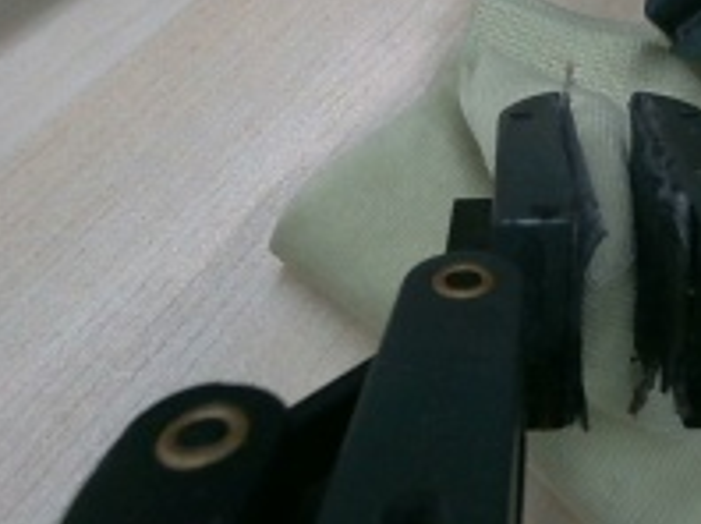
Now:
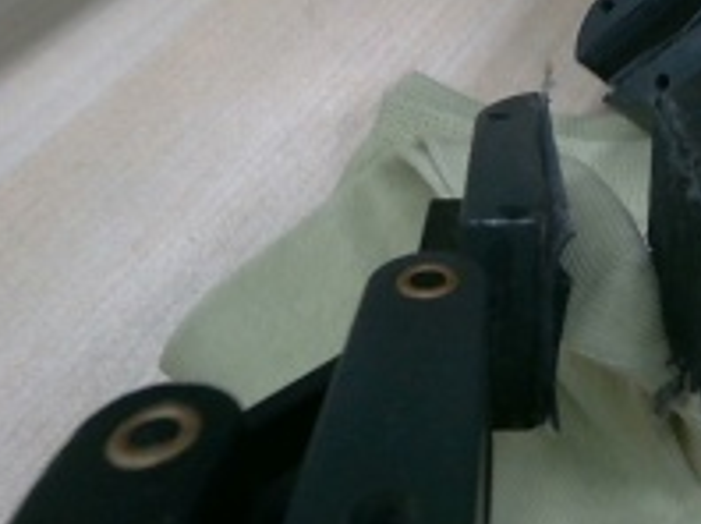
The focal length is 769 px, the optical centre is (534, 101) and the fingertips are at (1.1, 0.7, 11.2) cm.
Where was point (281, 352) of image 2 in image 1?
[383, 231]
